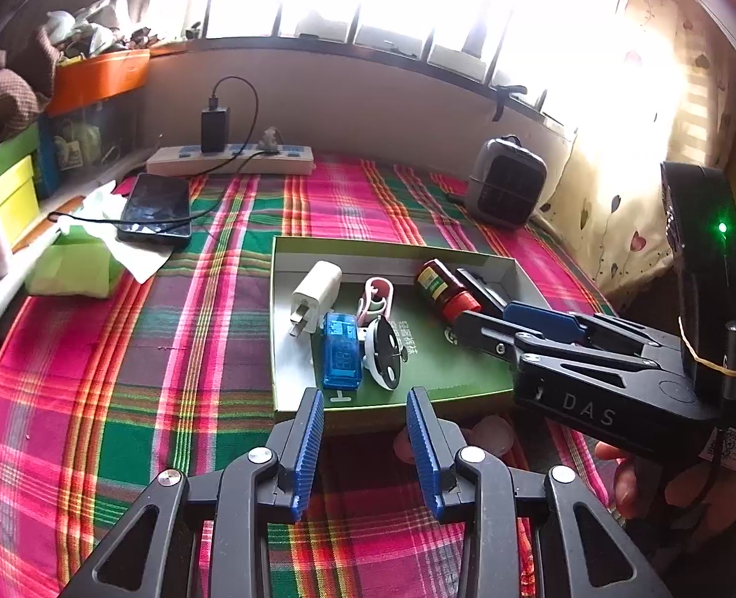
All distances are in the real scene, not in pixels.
<question>How far is pixel 592,442 from pixel 595,352?</question>
<answer>18.1 cm</answer>
<question>quick check: pixel 567,306 or pixel 595,352 closer to cam?</question>
<answer>Pixel 595,352</answer>
<question>How far is pixel 608,207 to pixel 402,214?</question>
<answer>50.1 cm</answer>
<question>Give me the range from the camera to pixel 236,489.</question>
<answer>6.0 cm</answer>
<question>Camera-to-pixel 592,442 range?</question>
<answer>19.2 cm</answer>
<question>pixel 608,207 further than 80 cm from cam</question>
<answer>No</answer>
<question>How much distance separates the camera from pixel 230,478?</question>
<answer>6.4 cm</answer>
<question>Can you tell how far pixel 402,214 is from the camera?</question>
<answer>38.9 cm</answer>
